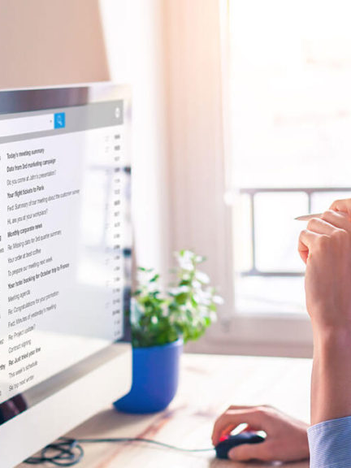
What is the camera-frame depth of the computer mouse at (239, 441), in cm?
136.9
